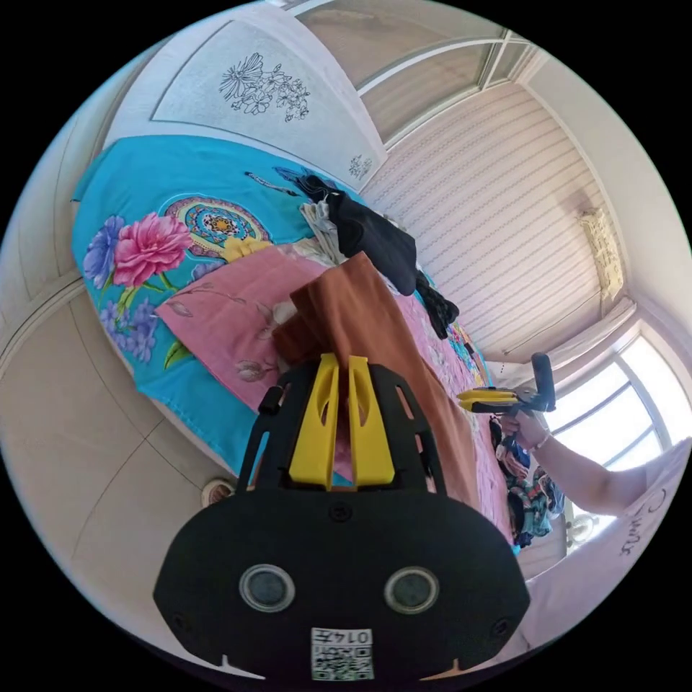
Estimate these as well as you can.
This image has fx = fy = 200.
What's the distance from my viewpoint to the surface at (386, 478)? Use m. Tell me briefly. It's about 0.061 m away.
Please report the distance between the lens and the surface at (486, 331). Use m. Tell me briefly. I'd estimate 2.191 m.
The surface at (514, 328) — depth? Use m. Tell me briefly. Estimated at 2.029 m.
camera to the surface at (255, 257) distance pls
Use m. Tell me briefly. It's roughly 0.293 m from the lens.
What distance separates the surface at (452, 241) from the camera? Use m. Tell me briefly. The camera is 1.791 m from the surface at (452, 241).
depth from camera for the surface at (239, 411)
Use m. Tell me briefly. Looks like 0.217 m.
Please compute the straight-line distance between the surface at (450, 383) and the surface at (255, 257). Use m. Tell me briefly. About 0.787 m, straight-line.
